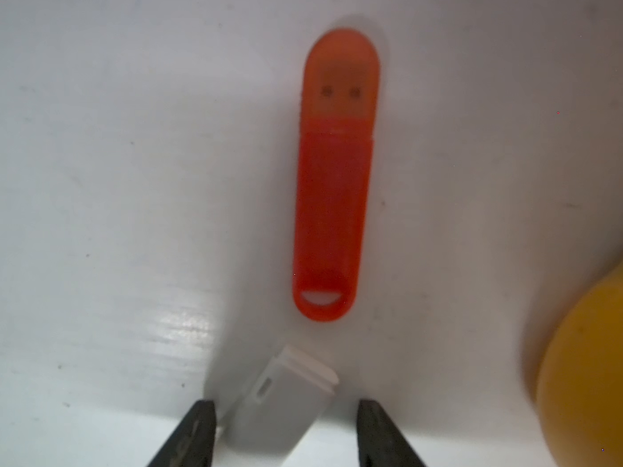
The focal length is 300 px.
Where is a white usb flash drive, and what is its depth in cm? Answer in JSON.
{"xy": [276, 421], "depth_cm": 9.4}
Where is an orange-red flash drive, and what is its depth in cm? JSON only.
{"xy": [334, 203], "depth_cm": 7.3}
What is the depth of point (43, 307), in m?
0.08
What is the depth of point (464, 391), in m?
0.09
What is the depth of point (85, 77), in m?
0.07
